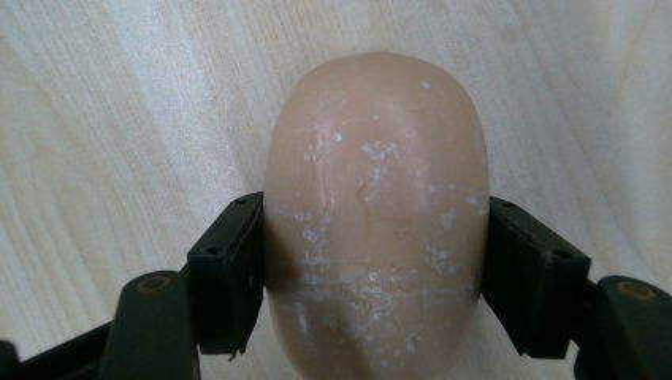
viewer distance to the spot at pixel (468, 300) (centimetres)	8
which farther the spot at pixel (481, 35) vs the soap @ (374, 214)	spot at pixel (481, 35)
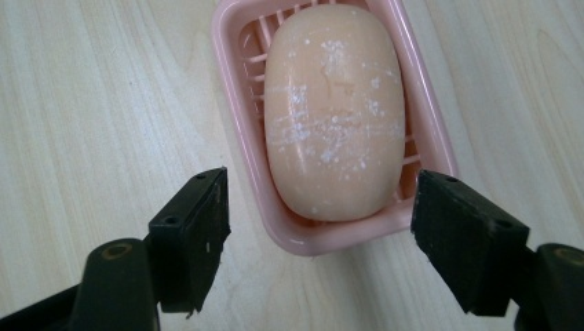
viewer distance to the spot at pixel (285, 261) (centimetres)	16
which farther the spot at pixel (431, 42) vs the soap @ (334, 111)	spot at pixel (431, 42)
